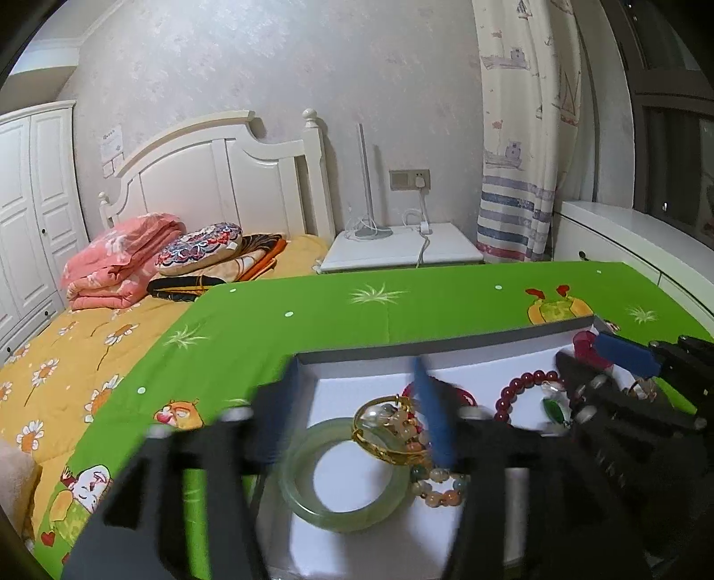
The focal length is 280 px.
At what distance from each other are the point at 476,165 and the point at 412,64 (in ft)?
1.695

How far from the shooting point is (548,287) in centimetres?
30.6

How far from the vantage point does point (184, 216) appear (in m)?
1.179

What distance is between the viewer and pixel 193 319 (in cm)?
34.2

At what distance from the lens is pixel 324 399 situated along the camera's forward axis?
20.2cm

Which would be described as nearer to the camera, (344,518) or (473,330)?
(344,518)

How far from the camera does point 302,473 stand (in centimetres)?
13.9

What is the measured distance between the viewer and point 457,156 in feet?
3.287

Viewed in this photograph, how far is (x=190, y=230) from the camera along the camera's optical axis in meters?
1.212

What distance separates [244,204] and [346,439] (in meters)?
1.208

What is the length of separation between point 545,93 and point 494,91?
31.3 cm

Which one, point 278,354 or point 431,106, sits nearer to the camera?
point 278,354

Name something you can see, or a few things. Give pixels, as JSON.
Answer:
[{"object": "gold bangle", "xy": [379, 451]}, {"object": "jade bangle", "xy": [313, 504]}, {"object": "yellow quilt", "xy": [67, 379]}]

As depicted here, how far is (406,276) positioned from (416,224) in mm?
831

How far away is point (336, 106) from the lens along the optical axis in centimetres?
94.2

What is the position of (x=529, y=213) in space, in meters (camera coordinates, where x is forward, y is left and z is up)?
(0.732, -0.554, 0.255)

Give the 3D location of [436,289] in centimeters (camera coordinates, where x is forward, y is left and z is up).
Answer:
(34.0, -10.2, 0.5)

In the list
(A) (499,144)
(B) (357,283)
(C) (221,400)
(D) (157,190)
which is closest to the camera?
(C) (221,400)
